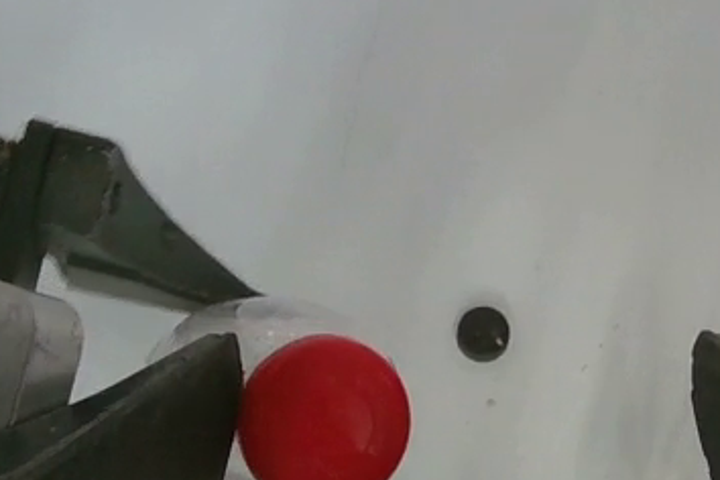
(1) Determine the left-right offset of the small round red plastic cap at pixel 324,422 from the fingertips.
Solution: 0.9 inches to the left
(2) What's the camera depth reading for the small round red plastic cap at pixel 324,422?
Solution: 5.3 inches
